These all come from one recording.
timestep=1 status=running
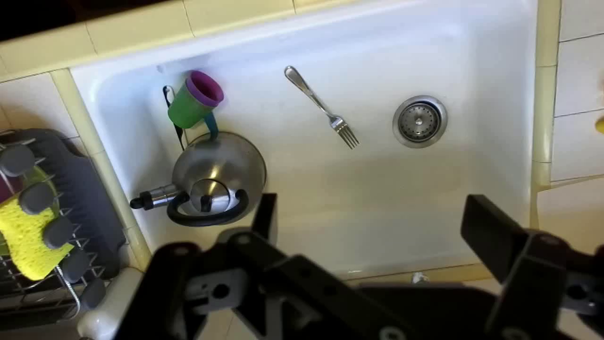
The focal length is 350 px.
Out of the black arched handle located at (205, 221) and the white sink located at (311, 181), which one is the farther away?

the white sink

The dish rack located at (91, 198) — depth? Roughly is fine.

613 mm

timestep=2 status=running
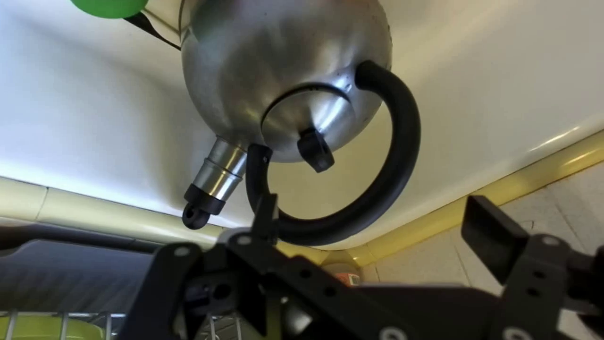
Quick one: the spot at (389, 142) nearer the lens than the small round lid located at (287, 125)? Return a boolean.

false

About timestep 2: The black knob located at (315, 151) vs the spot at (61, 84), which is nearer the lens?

the black knob located at (315, 151)

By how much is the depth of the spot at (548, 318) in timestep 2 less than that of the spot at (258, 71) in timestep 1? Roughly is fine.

617 mm

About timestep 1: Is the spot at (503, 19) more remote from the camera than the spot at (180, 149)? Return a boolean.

false

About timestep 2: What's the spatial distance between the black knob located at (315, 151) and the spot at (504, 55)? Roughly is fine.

254 mm

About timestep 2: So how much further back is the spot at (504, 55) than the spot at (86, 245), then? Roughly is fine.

95 mm

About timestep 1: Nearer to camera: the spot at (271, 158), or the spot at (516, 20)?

the spot at (516, 20)

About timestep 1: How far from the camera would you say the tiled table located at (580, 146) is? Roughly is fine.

611 mm

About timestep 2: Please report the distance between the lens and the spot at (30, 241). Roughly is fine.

247 mm

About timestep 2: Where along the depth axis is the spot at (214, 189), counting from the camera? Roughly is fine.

311 mm

